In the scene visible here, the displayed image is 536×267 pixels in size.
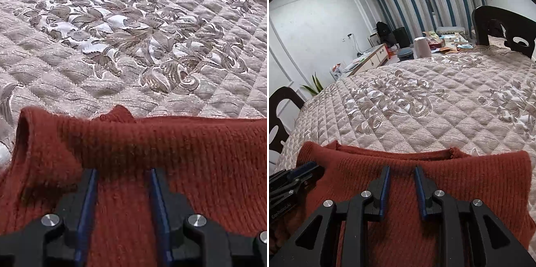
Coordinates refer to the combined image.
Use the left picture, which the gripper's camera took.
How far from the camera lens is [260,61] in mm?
251

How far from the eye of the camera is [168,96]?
0.192m

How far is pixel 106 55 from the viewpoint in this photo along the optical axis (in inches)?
8.17

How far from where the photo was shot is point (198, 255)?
0.070 metres

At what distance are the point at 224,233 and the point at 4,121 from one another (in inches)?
5.94

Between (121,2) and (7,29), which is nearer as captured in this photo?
(7,29)

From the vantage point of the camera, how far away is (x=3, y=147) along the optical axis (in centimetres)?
14.2

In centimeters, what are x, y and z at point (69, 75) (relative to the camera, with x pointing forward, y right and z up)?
(18.7, -5.2, 4.6)

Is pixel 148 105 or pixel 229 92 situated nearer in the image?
pixel 148 105

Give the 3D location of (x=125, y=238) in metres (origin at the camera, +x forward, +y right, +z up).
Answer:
(0.099, -0.003, -0.046)

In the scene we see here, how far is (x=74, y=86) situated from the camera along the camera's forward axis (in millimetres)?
182

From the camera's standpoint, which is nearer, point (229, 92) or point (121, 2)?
point (229, 92)

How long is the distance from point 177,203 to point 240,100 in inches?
5.92

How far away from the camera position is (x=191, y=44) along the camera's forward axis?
0.241 meters

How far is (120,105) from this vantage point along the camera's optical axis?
0.163 meters

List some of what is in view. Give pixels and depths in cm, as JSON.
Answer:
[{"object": "beige quilted cover", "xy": [86, 45], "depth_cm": 21.3}, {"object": "rust-red knitted sweater", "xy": [223, 167], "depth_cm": 12.7}]

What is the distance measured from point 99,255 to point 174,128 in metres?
0.075

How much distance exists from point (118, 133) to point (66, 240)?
6.2 cm
